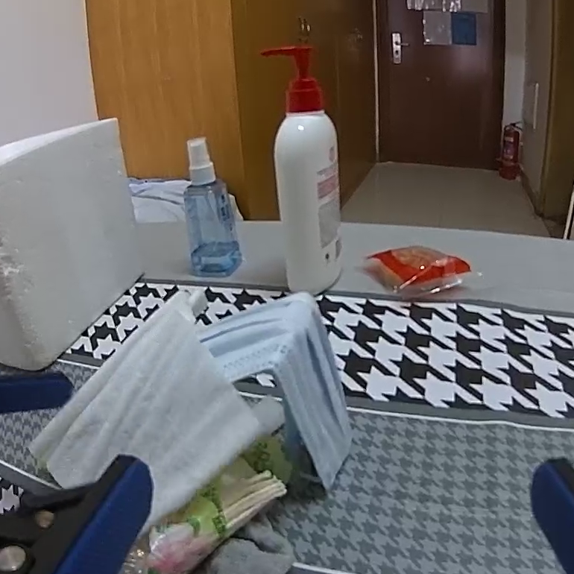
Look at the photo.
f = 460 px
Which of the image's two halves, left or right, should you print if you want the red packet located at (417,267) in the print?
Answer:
Right
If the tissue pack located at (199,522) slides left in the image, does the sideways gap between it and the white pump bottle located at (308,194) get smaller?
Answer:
No
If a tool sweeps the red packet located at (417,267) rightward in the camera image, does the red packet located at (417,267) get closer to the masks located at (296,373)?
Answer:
No
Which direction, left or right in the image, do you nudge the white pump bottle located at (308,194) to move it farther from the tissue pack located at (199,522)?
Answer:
Right
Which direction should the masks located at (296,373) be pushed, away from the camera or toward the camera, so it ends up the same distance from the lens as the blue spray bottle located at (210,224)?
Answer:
Away from the camera
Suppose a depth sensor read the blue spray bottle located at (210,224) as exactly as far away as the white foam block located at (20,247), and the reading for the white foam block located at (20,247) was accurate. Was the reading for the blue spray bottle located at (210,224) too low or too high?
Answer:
Too low
